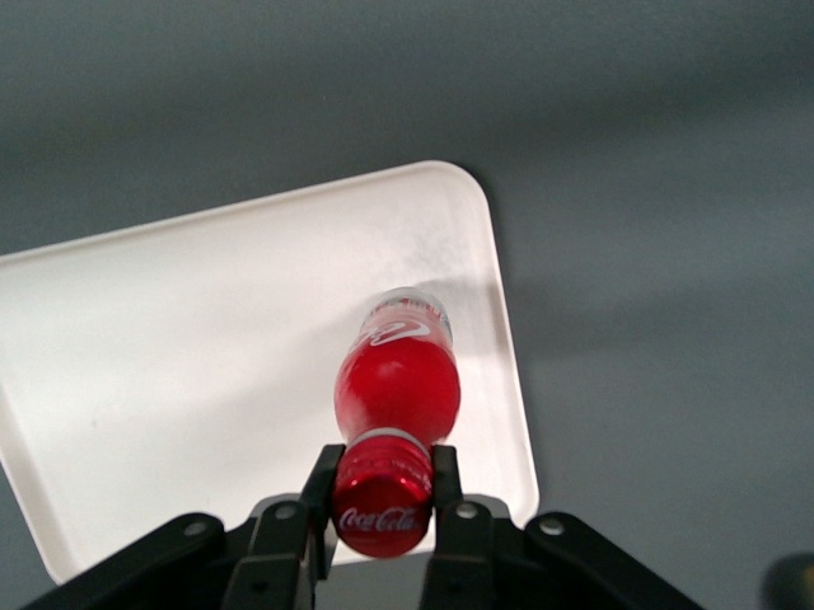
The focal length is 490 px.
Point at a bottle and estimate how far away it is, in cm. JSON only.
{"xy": [396, 380], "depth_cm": 17.3}
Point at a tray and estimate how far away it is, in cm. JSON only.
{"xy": [191, 357], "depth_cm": 33.9}
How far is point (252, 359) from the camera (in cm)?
33.7
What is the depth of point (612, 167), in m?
0.300
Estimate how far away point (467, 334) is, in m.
0.326
